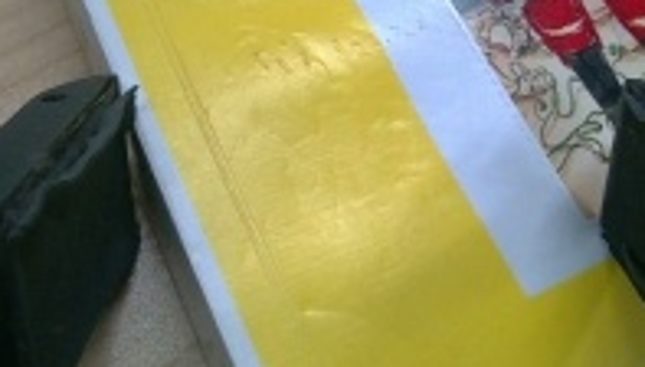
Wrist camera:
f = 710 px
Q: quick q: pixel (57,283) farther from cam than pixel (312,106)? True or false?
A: false
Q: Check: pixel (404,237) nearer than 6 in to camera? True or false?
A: true
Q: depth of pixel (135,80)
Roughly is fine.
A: roughly 4 in
